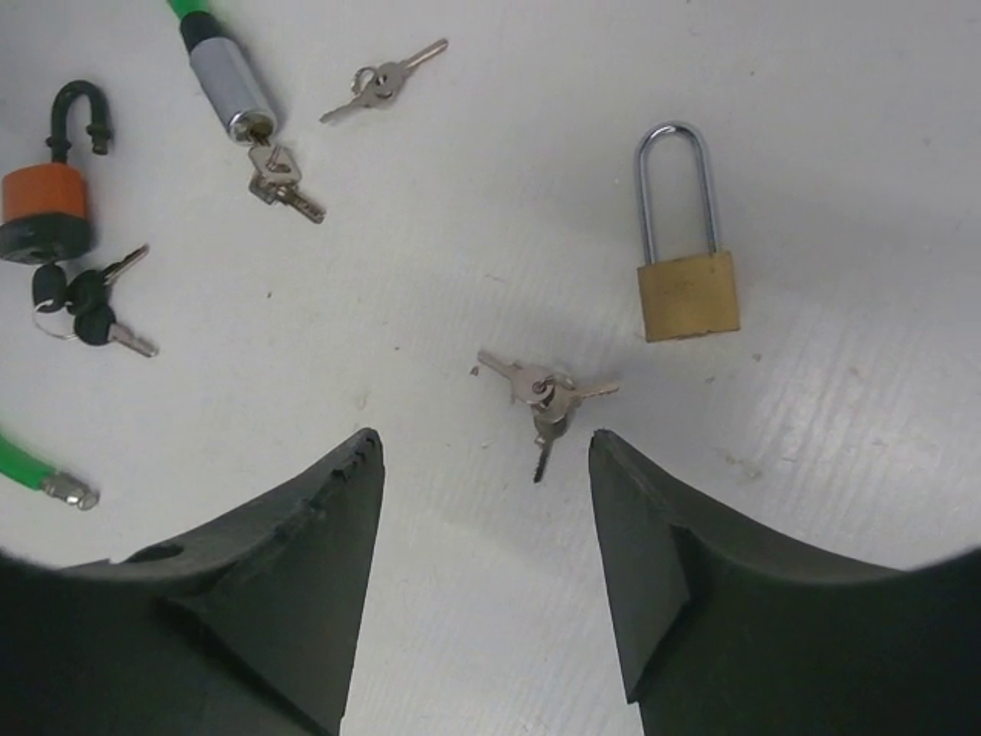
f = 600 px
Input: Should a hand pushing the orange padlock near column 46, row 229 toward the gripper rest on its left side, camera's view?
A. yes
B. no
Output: A.
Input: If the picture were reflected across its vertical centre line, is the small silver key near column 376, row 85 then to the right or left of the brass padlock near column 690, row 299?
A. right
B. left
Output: A.
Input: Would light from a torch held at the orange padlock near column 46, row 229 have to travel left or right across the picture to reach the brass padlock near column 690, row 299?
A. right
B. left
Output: A.
